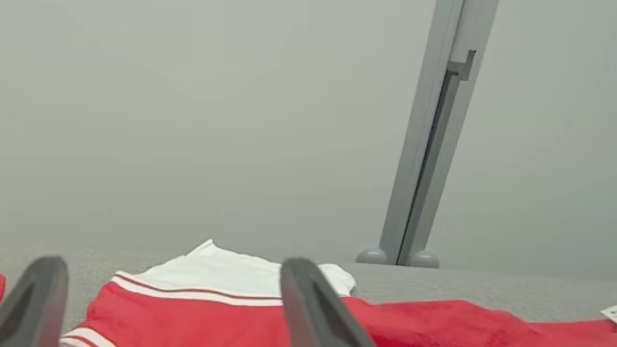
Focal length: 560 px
- Camera-to-pixel x=200, y=216 range (inches)? Number only.
= 28.0
- Camera-to-pixel x=250, y=26 range (inches)? Number only.
= 25.5
- Camera-to-pixel x=44, y=43 range (inches)? Number only.
= 24.1
- Camera-to-pixel x=319, y=197 range (inches)? Number only.
= 28.8
